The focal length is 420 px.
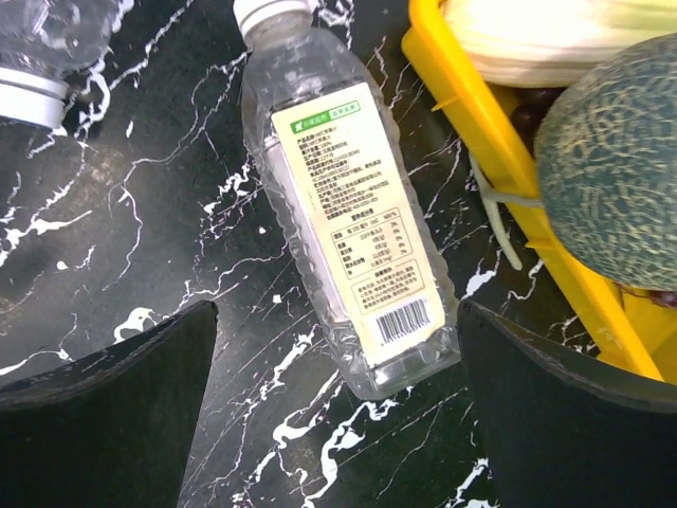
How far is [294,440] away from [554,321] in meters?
0.232

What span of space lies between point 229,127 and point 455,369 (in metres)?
0.246

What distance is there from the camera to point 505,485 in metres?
0.107

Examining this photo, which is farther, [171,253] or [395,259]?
[171,253]

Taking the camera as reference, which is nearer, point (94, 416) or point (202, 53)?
point (94, 416)

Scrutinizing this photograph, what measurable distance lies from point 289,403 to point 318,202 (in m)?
0.167

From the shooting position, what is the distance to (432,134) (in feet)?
0.982

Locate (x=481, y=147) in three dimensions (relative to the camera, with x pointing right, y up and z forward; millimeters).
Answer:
(94, 75, 279)

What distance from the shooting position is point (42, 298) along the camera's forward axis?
0.843 ft

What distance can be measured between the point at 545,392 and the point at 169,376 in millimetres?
90

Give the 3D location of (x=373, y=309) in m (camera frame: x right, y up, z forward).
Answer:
(0.016, -0.027, 0.219)

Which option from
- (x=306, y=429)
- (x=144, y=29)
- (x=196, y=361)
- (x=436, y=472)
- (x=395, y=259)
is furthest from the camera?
(x=436, y=472)

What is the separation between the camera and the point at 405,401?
323 millimetres

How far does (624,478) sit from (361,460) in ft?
0.938

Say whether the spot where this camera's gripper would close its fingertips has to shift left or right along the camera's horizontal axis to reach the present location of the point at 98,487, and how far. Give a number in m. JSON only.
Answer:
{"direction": "left", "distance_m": 0.044}

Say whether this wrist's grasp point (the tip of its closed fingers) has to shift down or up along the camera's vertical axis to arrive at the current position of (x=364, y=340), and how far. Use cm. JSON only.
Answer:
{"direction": "down", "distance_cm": 2.4}

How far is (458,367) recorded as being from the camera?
32.9 cm

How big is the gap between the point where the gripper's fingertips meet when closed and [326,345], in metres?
0.159

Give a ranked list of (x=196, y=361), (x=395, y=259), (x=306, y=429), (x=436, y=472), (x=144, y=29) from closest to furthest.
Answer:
(x=196, y=361) → (x=395, y=259) → (x=144, y=29) → (x=306, y=429) → (x=436, y=472)

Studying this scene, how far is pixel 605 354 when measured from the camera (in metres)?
0.345

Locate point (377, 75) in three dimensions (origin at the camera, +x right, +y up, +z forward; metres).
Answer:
(0.024, 0.126, 0.285)

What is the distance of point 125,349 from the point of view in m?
0.097

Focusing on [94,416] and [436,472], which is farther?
[436,472]

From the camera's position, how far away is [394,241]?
21.6 cm

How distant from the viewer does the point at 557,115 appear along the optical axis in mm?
201

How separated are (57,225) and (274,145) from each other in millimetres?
156

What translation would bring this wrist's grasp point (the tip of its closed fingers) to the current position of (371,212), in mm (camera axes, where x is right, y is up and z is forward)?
(17, 43, 62)
